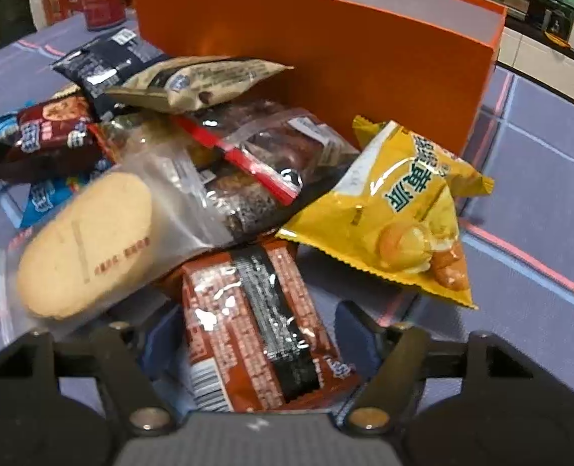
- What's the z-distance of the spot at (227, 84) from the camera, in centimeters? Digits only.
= 18.5
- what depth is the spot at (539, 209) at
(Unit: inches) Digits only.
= 8.9
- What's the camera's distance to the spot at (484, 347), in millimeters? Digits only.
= 78
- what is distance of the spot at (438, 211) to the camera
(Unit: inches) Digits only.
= 6.2
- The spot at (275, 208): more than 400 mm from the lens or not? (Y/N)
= N.
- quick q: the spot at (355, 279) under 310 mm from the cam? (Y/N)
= Y.
